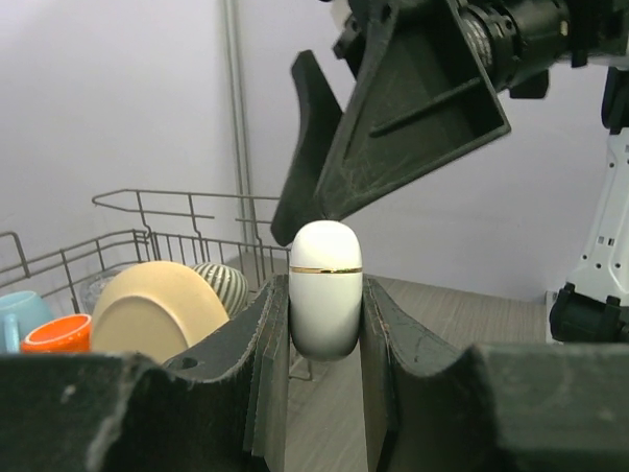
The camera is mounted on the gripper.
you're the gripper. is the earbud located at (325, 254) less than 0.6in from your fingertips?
no

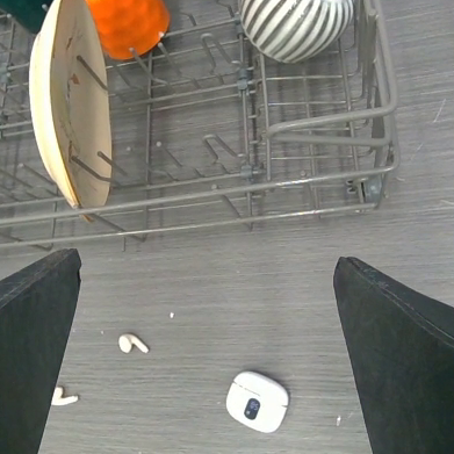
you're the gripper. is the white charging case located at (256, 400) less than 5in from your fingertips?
no

